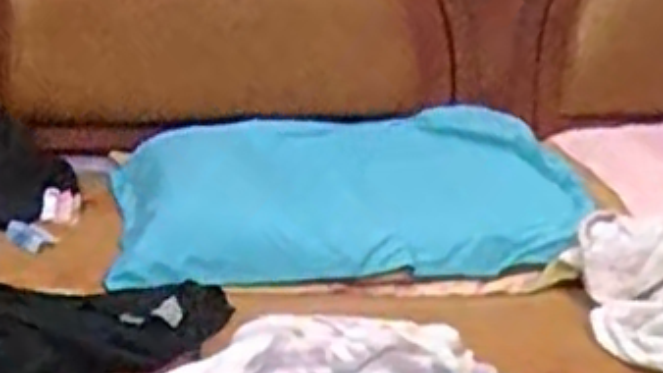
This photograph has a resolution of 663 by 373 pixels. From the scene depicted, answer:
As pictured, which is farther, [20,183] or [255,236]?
[20,183]

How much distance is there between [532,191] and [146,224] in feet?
1.874

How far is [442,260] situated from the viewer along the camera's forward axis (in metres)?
1.579

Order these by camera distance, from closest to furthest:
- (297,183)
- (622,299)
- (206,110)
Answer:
(622,299) → (297,183) → (206,110)

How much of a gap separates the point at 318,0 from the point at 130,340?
0.821 metres

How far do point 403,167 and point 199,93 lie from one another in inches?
15.92

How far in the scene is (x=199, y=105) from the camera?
1896 millimetres

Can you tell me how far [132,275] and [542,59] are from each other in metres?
0.823

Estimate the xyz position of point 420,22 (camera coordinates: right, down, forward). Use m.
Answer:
(0.150, -0.283, 1.954)

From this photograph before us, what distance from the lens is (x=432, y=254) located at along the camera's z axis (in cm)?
158.3

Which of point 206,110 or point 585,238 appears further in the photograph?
point 206,110

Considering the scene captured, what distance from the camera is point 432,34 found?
1951mm

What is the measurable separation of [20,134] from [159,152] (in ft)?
0.865

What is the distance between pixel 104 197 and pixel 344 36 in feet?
1.741

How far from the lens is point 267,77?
1.934 m

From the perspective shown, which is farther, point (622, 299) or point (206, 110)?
point (206, 110)

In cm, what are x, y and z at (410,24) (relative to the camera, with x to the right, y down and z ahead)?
(13.4, -28.0, 195.7)

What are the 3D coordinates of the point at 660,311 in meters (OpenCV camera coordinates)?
(0.400, 0.154, 1.446)

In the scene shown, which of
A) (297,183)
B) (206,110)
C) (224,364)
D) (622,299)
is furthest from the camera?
(206,110)

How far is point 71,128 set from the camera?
5.944 feet

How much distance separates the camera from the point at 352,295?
4.938 feet

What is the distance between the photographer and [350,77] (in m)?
1.956

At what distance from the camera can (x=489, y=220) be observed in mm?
1627
